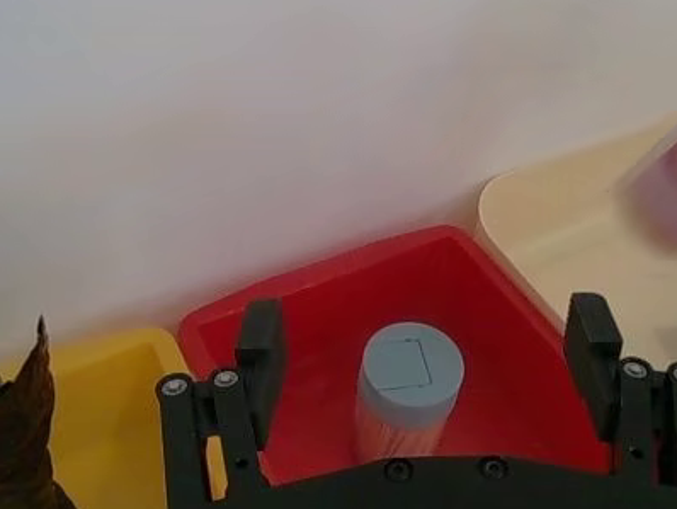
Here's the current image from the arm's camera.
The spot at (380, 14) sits 0.327m from the camera.
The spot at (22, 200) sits 0.300m from the camera.
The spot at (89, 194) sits 0.314m from the camera.
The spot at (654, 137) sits 0.533m from the camera.
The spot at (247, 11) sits 0.293m from the camera.
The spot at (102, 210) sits 0.323m from the camera.
